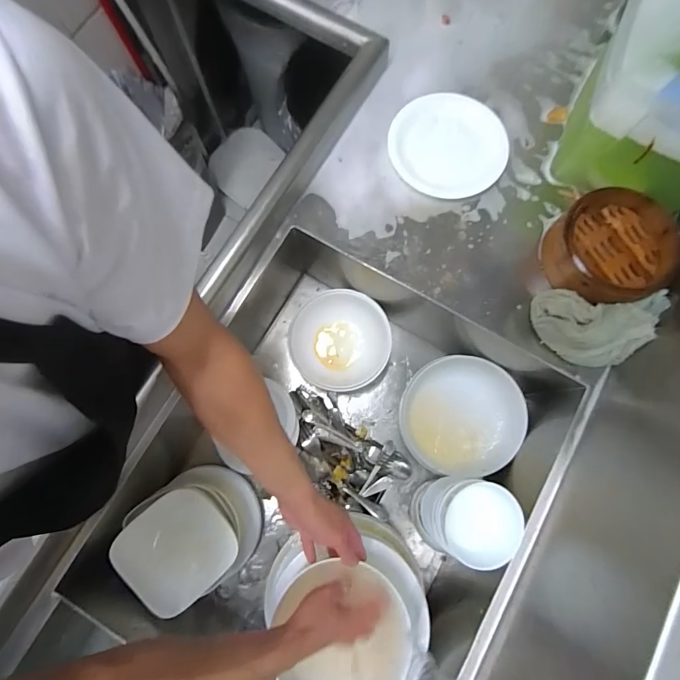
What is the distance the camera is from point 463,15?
0.71 m

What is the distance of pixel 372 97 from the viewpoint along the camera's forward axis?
0.66 meters

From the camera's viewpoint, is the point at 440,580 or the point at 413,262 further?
the point at 440,580

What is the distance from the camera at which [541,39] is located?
699mm

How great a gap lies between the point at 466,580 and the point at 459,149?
74.3cm

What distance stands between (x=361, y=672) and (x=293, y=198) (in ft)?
2.24

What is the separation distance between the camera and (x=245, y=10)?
3.211 feet

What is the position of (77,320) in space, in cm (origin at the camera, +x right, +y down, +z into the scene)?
(-17.5, -1.3, 25.9)

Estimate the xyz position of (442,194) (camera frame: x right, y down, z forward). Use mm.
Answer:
(162, -232, 618)

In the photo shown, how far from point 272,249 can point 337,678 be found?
2.013ft

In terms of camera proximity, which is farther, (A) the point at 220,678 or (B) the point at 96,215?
(A) the point at 220,678

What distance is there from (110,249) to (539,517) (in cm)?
59.6

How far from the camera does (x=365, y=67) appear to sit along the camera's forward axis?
0.63 meters

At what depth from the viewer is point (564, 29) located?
27.85 inches

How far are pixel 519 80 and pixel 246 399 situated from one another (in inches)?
28.21

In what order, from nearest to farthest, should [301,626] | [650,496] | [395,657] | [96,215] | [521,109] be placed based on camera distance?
[96,215]
[301,626]
[395,657]
[650,496]
[521,109]

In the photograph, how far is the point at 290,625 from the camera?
461 mm

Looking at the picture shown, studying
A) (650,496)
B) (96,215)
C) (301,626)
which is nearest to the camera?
(96,215)

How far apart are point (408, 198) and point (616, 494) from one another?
0.56 metres

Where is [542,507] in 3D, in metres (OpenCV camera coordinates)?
(0.283, 0.234, 0.544)

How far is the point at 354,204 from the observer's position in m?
0.62

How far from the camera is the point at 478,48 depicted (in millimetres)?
697

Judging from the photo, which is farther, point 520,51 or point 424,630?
point 520,51
